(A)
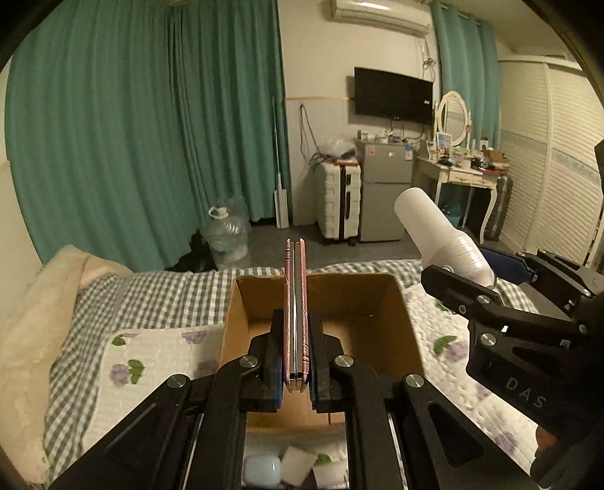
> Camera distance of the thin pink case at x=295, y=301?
Its depth is about 9.5 cm.
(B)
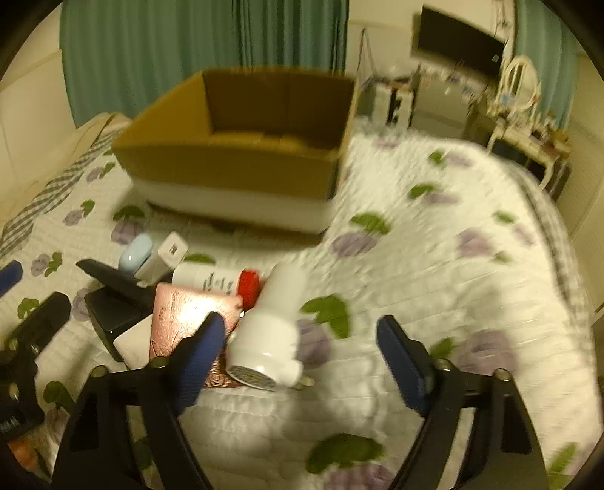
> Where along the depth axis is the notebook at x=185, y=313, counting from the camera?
The notebook at x=185, y=313 sits about 14.3 cm away.
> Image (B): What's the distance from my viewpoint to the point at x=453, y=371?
Somewhere near 6.3 cm.
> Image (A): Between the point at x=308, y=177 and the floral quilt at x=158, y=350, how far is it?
Approximately 184.9 cm.
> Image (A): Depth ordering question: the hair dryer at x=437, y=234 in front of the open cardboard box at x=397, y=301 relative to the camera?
Yes
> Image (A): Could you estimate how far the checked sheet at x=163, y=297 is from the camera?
Maybe 41.1 cm.
